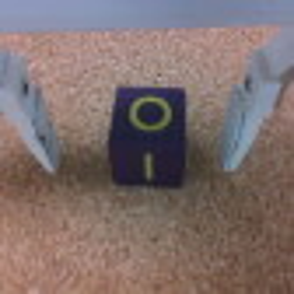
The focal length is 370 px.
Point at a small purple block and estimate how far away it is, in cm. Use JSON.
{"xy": [148, 141], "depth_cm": 16.0}
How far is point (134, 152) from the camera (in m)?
0.16
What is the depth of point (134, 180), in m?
0.18
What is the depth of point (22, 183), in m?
0.19
